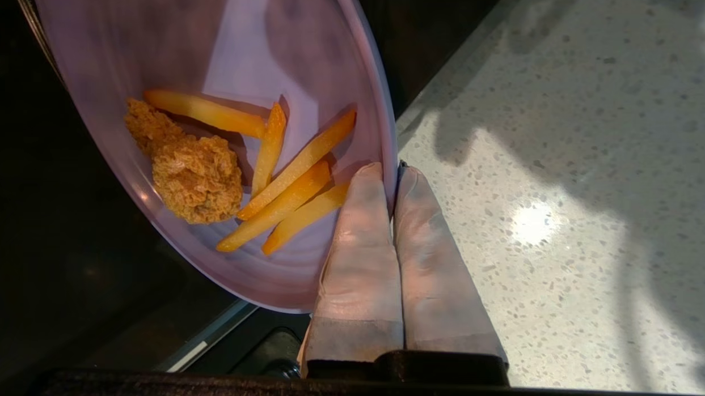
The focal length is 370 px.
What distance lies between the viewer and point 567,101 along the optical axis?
0.159 meters

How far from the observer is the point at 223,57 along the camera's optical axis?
0.164 metres

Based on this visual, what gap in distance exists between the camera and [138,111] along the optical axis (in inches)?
6.98

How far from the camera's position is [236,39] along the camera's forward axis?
15.7 centimetres

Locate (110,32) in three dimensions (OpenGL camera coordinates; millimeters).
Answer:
(-110, 76, -165)

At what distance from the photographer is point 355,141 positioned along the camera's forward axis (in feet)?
0.483

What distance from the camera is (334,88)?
14.5cm

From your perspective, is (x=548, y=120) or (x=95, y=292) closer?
(x=548, y=120)

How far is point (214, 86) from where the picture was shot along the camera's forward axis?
17.4 cm

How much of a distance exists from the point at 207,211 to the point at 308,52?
9.3 centimetres

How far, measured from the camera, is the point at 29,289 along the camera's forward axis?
220mm

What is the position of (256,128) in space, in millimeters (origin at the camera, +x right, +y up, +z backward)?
(-45, 33, -171)

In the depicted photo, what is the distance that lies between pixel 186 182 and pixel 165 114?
0.132 feet

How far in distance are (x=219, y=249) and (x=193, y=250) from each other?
15 mm

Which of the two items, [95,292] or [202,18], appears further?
[95,292]

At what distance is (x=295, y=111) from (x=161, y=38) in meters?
0.073

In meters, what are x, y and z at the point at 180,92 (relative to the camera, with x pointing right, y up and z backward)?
(-0.086, 0.052, -0.180)

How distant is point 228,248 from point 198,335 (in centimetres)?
11.9

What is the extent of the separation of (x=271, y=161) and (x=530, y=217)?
13.6 centimetres

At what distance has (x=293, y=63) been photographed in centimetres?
15.0
